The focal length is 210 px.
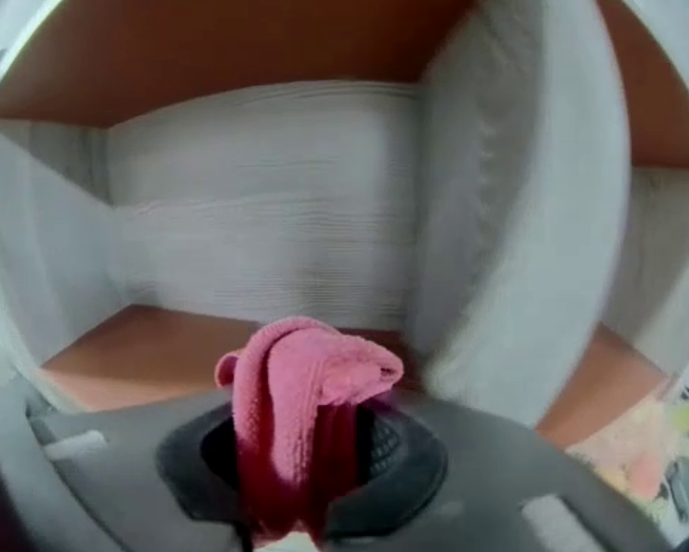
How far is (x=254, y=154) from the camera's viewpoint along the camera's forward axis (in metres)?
0.14

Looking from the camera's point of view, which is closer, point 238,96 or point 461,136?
point 461,136

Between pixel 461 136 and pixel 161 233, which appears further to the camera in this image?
pixel 161 233

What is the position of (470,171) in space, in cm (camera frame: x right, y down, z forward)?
(6.2, -4.9, 9.3)

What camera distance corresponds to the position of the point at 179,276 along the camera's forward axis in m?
0.17

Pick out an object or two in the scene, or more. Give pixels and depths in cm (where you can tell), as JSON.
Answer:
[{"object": "upright divider", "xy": [490, 231], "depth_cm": 8.3}, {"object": "shelf", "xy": [263, 231], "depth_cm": 15.8}, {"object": "cloth", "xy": [303, 402]}]

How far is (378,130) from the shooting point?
139 millimetres

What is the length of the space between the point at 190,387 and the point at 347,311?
0.13 metres

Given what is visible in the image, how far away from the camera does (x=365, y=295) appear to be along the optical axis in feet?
0.59

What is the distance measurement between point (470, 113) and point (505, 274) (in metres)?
0.07

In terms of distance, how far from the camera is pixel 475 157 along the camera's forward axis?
0.09 meters

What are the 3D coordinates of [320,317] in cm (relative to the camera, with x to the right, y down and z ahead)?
(-2.1, 3.6, 18.5)

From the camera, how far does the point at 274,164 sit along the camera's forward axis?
5.60 inches

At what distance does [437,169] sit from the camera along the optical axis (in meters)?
0.12

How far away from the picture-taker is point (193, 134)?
0.417 feet

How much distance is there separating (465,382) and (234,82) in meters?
0.24

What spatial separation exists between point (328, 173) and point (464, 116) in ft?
0.31

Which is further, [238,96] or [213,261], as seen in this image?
[213,261]
